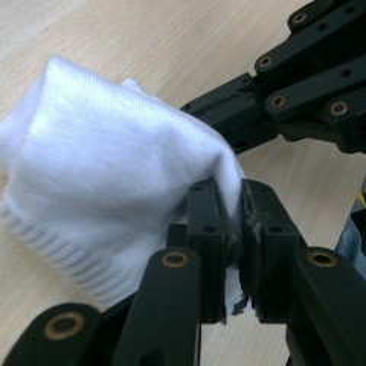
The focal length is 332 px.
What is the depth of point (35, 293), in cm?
12.2
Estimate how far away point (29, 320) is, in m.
0.12
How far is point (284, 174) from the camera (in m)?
0.20
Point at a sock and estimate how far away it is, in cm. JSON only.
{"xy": [107, 173], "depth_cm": 8.2}
